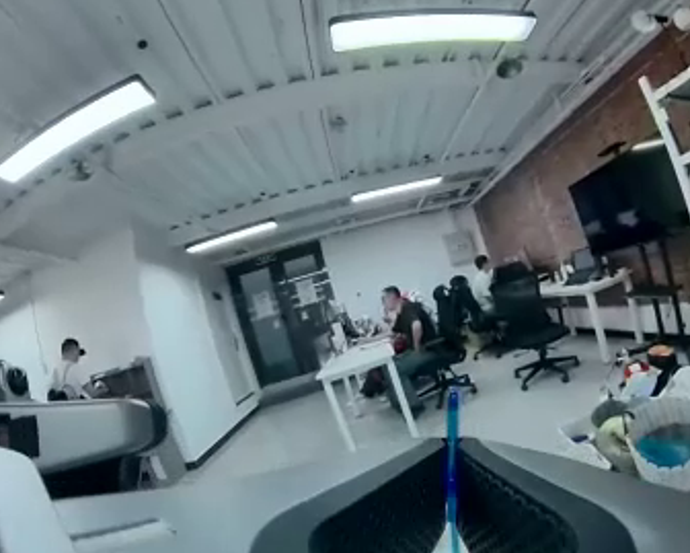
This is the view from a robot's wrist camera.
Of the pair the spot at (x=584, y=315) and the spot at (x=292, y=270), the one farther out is the spot at (x=292, y=270).
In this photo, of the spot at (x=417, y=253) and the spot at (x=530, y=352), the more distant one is the spot at (x=417, y=253).
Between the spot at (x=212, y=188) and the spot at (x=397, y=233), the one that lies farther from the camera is the spot at (x=397, y=233).
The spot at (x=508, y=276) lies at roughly 2.7 meters from the camera.
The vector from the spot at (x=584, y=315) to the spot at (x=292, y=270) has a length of 4.4 meters.
